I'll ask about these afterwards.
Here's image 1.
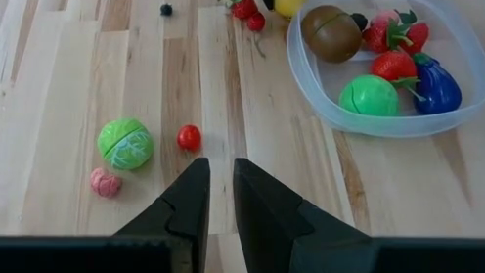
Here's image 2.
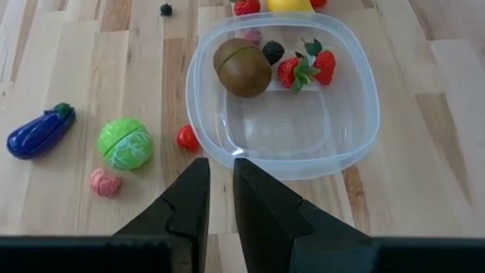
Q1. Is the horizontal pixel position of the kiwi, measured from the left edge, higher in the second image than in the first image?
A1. no

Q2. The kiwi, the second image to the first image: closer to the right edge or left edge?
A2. right edge

